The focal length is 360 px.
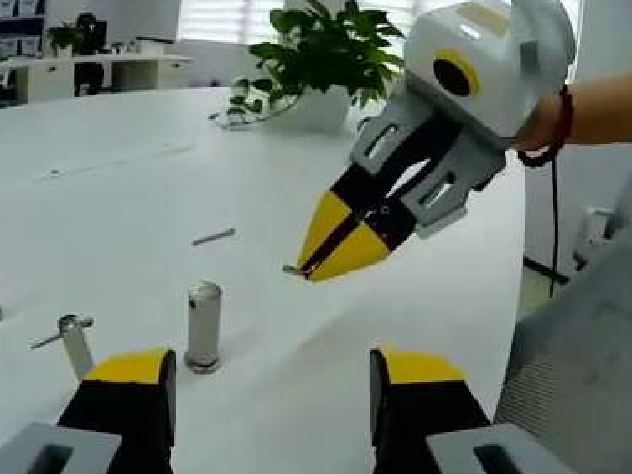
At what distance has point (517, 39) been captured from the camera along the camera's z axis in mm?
120

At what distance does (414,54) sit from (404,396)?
6.06 inches

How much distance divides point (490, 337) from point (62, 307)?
1.246 feet

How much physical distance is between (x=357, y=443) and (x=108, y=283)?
23.4 cm

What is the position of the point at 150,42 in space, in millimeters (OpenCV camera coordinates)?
(-1761, -2100, 3097)

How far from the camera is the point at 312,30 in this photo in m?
0.798

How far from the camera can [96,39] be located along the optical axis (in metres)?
2.645

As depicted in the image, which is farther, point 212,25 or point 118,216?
point 212,25

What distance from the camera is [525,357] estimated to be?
280mm

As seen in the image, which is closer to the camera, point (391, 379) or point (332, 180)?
point (391, 379)

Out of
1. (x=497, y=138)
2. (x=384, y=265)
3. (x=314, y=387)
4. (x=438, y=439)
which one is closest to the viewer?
(x=438, y=439)

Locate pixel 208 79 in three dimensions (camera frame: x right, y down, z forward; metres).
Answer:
(-1.150, -1.724, 3.466)

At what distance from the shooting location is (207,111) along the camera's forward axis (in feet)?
2.937

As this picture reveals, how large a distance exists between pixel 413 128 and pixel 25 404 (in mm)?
293

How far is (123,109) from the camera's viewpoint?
0.780 metres

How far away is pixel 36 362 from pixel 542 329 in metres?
0.424

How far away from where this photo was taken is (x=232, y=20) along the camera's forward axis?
3116 millimetres

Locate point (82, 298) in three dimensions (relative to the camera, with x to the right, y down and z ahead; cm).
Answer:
(-18.6, 5.6, 24.0)

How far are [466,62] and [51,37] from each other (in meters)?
3.584

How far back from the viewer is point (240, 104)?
766 millimetres

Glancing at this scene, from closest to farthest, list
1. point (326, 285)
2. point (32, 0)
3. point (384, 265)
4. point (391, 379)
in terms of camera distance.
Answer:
point (391, 379) < point (326, 285) < point (384, 265) < point (32, 0)

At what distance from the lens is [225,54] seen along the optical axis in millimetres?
3242

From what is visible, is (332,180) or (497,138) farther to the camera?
(332,180)
